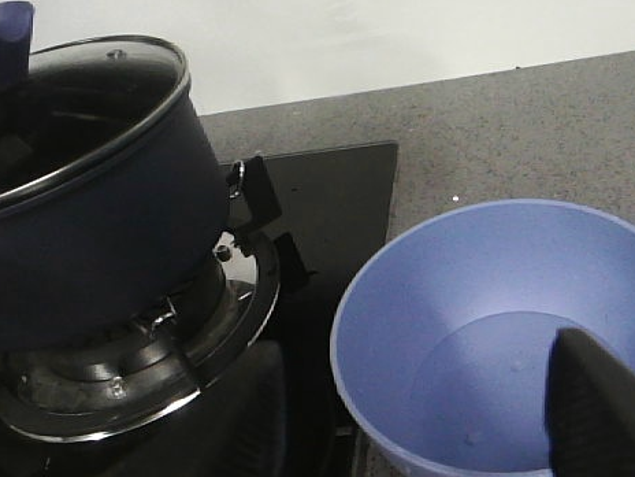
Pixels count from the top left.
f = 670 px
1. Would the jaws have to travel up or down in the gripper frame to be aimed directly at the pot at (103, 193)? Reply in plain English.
In the end effector's frame, the vertical direction toward the pot at (103, 193) is down.
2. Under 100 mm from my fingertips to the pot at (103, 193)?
No.
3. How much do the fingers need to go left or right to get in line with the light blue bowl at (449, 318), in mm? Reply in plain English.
To be in line with the light blue bowl at (449, 318), the fingertips should slide 19 mm right.
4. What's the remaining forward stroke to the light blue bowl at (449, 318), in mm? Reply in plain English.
The approach-axis offset between the TCP and the light blue bowl at (449, 318) is 210 mm.
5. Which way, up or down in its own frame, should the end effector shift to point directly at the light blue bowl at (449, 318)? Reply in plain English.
For pointing at the light blue bowl at (449, 318), the required vertical shift in the gripper frame is down.
